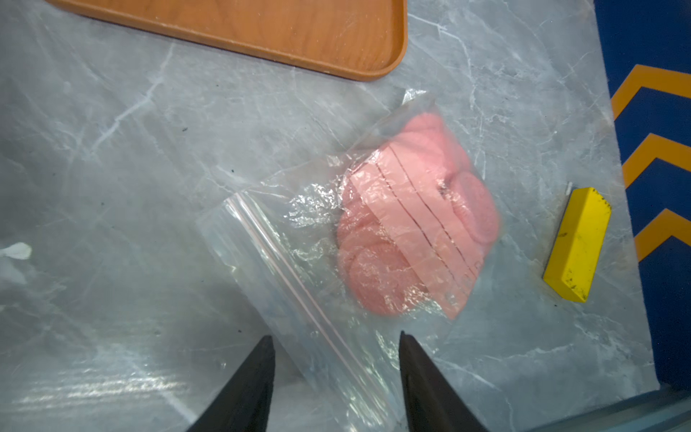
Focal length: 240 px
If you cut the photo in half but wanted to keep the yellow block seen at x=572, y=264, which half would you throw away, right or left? left
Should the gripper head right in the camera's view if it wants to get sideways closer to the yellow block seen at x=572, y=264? yes
